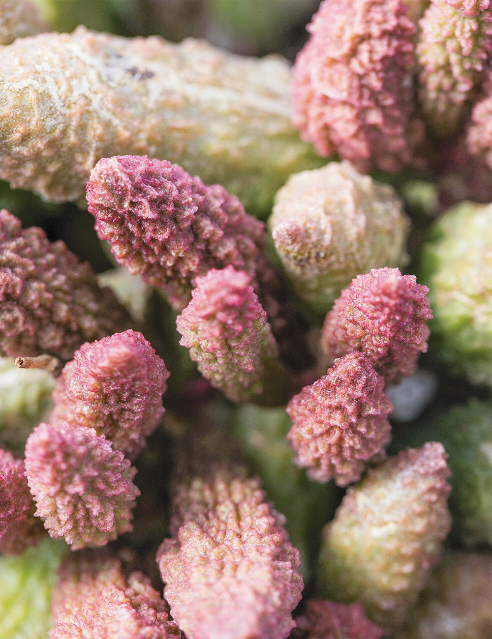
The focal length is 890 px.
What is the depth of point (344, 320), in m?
0.079
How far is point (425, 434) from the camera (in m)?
0.096
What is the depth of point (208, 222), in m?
0.080
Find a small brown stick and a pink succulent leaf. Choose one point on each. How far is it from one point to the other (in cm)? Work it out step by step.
Small brown stick: pixel (40, 363), depth ≈ 8.2 cm
Pink succulent leaf: pixel (170, 223), depth ≈ 7.7 cm
Gap in the image plane ≈ 1.8 cm
Depth gap = 8.2 - 7.7 = 0.5 cm
Total distance = sqrt(gap in the image plane^2 + depth gap^2) = sqrt(1.8^2 + 0.5^2) = 1.9 cm
